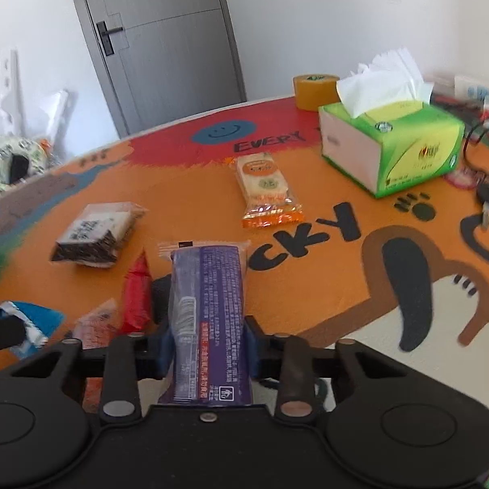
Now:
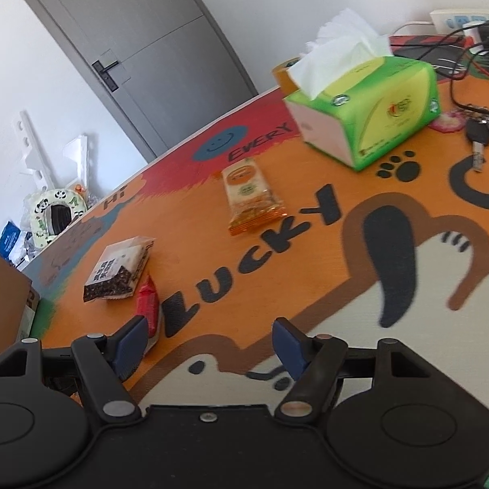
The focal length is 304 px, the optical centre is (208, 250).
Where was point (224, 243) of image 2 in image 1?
[231, 234]
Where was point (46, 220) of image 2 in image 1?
[3, 167]
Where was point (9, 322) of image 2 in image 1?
out of view
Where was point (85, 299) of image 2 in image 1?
[53, 259]
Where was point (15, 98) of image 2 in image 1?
[11, 35]
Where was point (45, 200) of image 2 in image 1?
[8, 146]
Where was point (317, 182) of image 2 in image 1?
[335, 197]
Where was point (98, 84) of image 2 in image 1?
[96, 44]
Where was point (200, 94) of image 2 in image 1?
[190, 82]
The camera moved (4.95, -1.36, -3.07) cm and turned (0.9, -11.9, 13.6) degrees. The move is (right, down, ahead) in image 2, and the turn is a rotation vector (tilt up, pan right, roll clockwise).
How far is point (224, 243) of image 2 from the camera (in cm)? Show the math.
In image 1: (231, 234)
Lens distortion: small
With the camera's turn undone = (231, 234) rotated by (-0.9, 11.9, -13.6) degrees = (292, 225)
Disparity in x = 292 - 224 = 68 px
Pixels from centre = 292 - 208 = 84 px
Depth = (focal length * move right - pixels from centre * move ahead) / disparity = (304 * 4.95 - 84 * (-3.07)) / 68 = (1504.8 - (-257.88)) / 68 = 1762.68 / 68 = 25.9 cm
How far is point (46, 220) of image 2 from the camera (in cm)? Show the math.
In image 1: (3, 167)
Lens distortion: too large to triangulate
Depth ~ 160.5 cm
